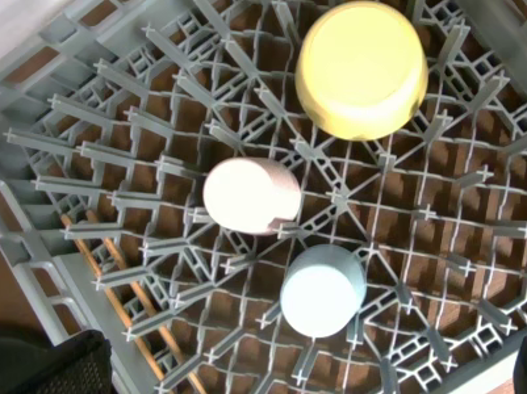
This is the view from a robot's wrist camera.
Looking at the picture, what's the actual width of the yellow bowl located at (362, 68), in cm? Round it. 11 centimetres.
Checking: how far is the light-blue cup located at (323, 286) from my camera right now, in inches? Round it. 13 inches.
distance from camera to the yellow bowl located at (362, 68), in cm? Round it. 35 centimetres.
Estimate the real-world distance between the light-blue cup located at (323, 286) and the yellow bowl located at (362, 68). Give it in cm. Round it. 18 centimetres.
